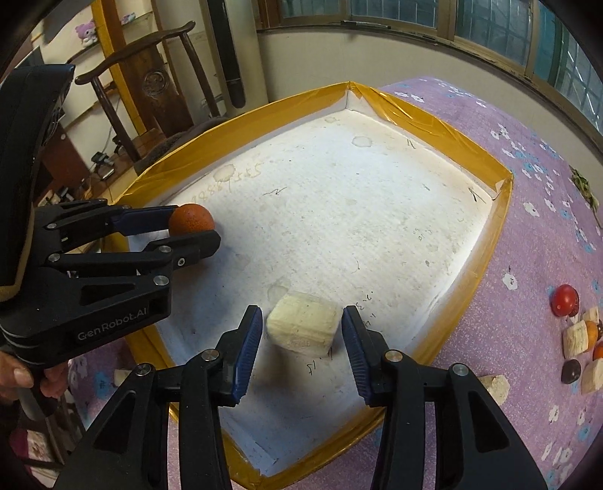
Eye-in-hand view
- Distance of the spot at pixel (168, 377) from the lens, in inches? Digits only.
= 2.6
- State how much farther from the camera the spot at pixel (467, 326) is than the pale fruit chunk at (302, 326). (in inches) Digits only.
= 0.9
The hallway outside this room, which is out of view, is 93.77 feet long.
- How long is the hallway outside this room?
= 93.77 feet
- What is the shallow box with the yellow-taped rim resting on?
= It is resting on a table covered with a purple cloth.
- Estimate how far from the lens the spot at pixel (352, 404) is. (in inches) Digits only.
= 4.2
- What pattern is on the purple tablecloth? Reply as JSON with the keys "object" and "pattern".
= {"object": "purple tablecloth", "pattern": "floral"}
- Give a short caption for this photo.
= Two grippers working over a taped white tray
